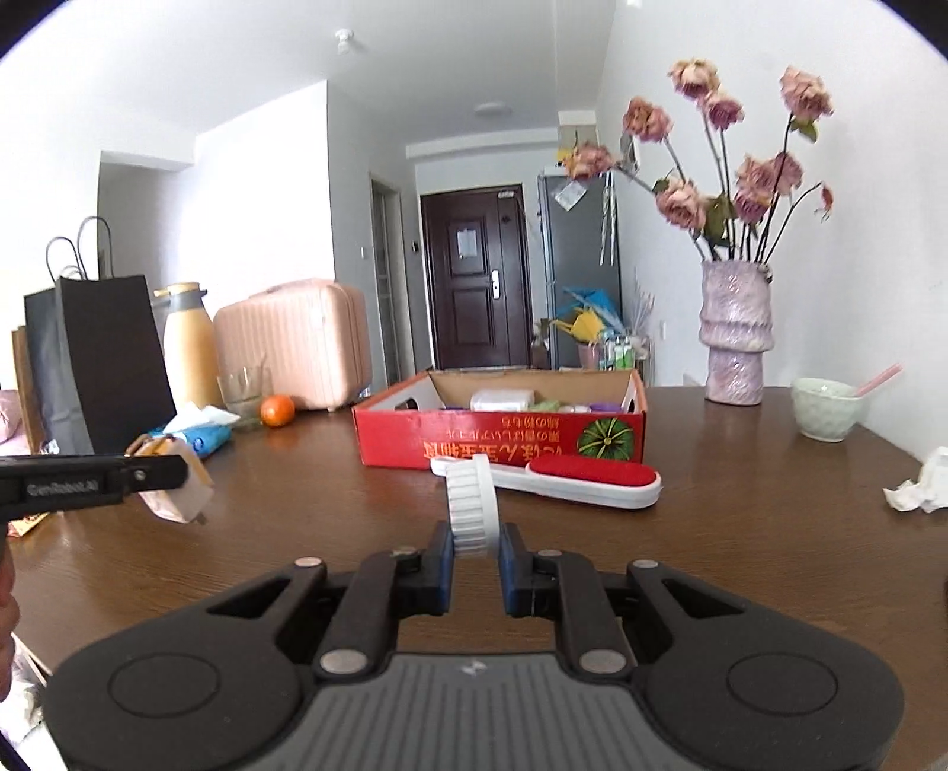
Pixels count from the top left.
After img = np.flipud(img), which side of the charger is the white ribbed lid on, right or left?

right

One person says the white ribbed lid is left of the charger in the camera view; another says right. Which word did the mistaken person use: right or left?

left

